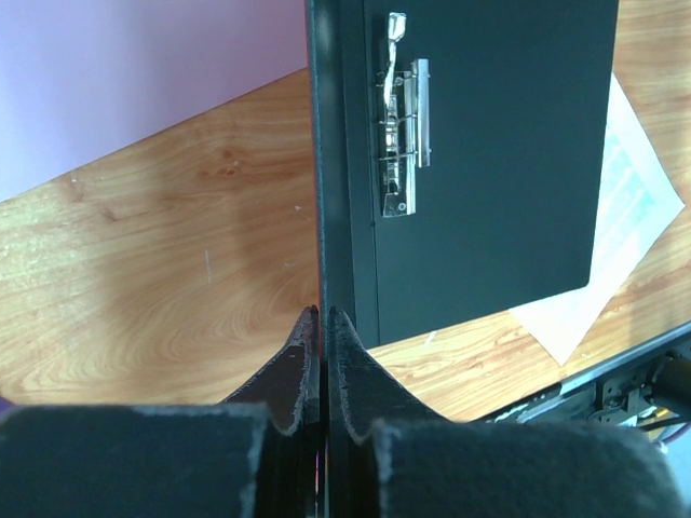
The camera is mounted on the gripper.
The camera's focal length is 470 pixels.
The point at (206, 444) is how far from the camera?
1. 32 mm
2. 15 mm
1

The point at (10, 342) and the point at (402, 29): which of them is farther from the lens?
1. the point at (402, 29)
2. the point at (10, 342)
1

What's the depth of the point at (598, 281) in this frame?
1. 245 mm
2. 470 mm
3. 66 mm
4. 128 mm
2

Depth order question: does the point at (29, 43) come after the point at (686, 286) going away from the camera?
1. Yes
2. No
2

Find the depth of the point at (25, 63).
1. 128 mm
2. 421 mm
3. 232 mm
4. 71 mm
3

